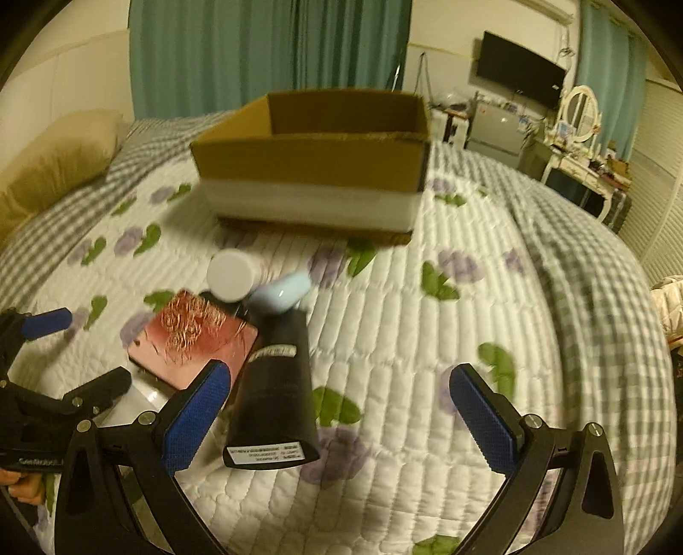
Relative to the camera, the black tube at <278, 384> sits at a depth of 11.6 centimeters.
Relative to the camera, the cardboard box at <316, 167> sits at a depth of 19.3 centimeters.
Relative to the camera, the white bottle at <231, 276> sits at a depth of 17.2 centimeters.
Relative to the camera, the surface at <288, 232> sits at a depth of 26.7 centimeters.
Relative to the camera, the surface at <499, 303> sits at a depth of 19.3 centimeters.
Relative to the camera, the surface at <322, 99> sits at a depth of 29.3 centimeters.
